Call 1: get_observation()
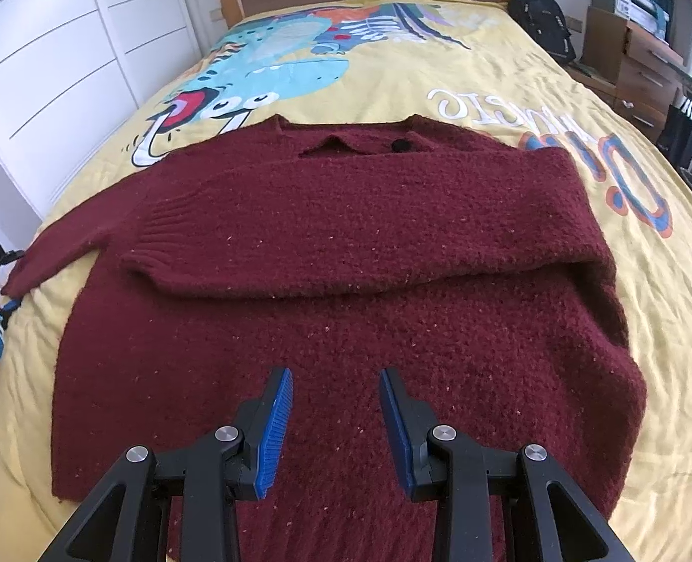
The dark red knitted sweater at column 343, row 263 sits 213 mm from the camera.
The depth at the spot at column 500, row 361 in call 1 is 160 mm.
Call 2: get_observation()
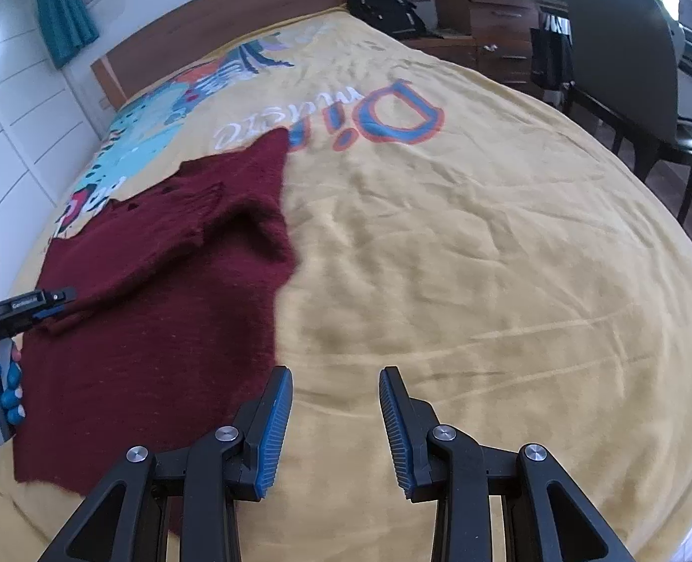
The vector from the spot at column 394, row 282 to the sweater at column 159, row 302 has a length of 208 mm.
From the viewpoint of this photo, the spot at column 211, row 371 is 192 mm away.
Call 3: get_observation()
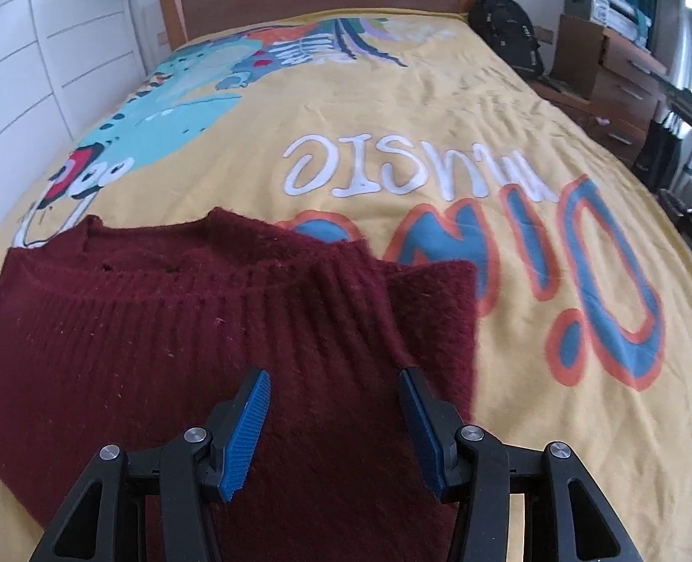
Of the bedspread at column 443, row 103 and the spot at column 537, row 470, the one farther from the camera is the bedspread at column 443, row 103.
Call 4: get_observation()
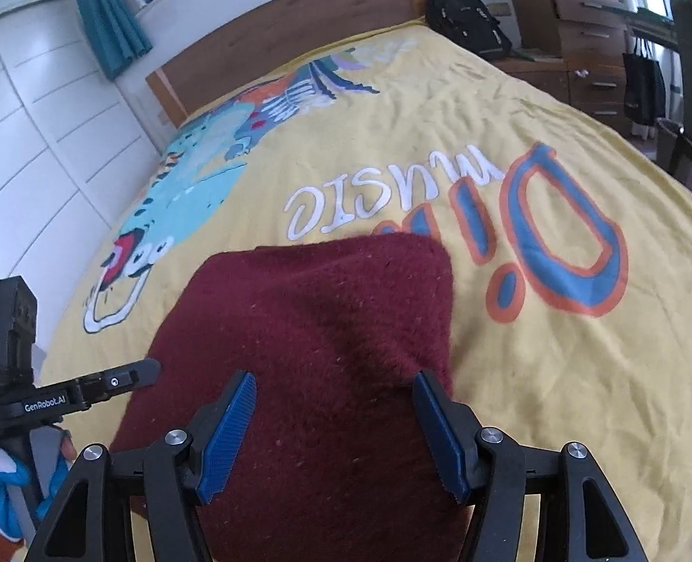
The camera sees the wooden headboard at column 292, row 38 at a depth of 1139 mm.
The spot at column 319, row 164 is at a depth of 467 mm.
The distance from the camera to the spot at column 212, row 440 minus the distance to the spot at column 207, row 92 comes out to -1257 mm.
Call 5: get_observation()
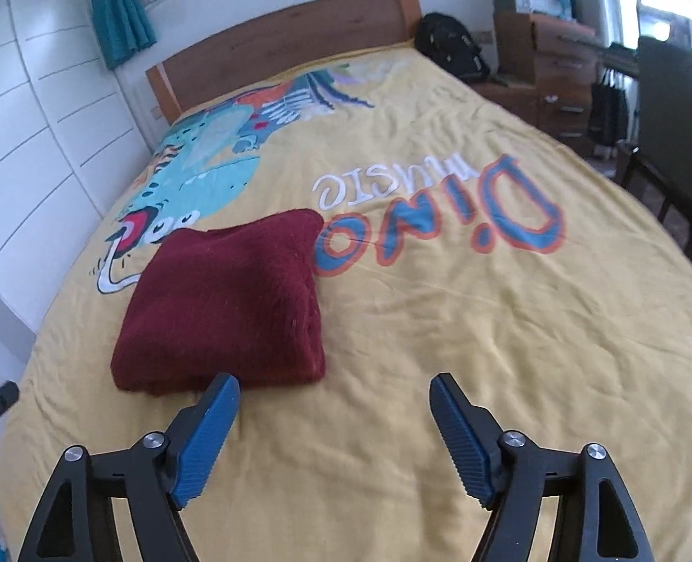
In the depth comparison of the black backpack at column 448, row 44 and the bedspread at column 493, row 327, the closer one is the bedspread.
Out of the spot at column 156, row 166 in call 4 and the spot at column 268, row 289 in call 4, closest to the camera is the spot at column 268, row 289 in call 4.
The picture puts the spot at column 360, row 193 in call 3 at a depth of 243 mm.
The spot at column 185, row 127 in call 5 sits 1218 mm from the camera.
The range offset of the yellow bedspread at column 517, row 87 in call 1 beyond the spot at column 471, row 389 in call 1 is 283 mm.
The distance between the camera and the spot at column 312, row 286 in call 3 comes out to 156 mm.
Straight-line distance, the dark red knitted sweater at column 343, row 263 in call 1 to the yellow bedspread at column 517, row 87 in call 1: 546 mm.
